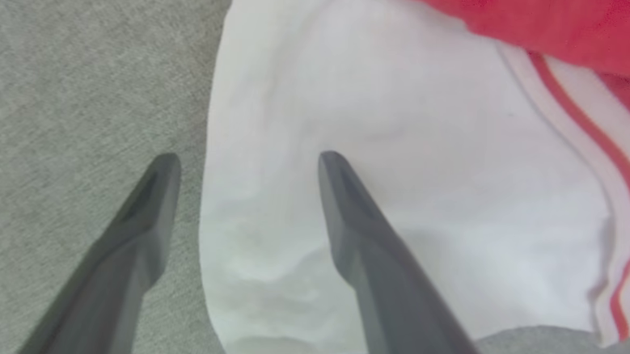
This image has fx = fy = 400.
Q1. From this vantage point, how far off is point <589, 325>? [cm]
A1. 13.8 cm

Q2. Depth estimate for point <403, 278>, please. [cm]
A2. 7.6 cm

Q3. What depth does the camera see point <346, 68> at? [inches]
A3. 4.3 in

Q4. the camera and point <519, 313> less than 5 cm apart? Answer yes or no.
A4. no

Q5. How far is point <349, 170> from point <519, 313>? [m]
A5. 0.079 m

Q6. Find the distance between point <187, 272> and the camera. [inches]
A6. 5.0 in

